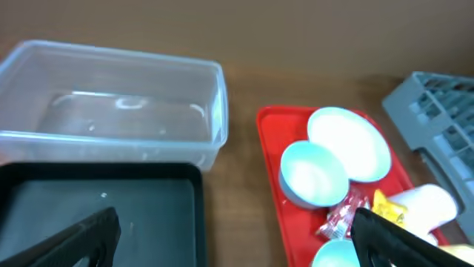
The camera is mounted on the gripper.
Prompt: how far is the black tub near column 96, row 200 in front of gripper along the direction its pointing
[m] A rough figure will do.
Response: approx. 0.19 meters

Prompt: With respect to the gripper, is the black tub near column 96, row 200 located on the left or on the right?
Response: left

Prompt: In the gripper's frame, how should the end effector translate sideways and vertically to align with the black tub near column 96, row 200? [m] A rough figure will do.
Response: 0.20 meters left; 0.16 meters down

